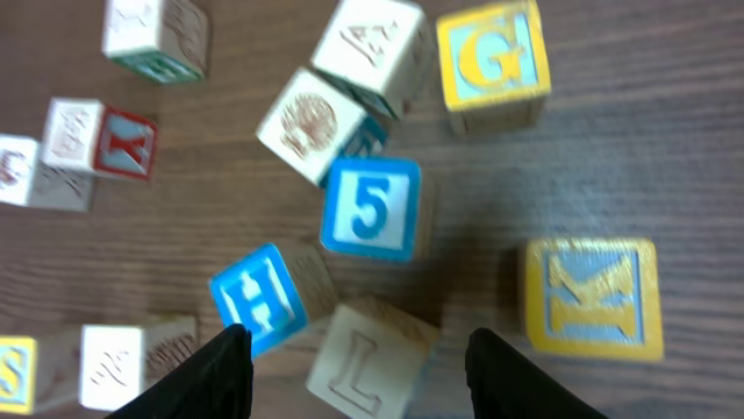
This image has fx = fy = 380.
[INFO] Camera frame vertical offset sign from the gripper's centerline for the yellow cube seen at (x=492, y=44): up
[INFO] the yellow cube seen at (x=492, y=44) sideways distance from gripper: right 3.6 centimetres
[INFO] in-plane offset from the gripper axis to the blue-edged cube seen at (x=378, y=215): right 0.3 centimetres, up 2.1 centimetres
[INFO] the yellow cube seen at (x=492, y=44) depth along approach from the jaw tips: 4.9 centimetres
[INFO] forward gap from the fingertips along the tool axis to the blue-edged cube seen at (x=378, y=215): 3.1 centimetres
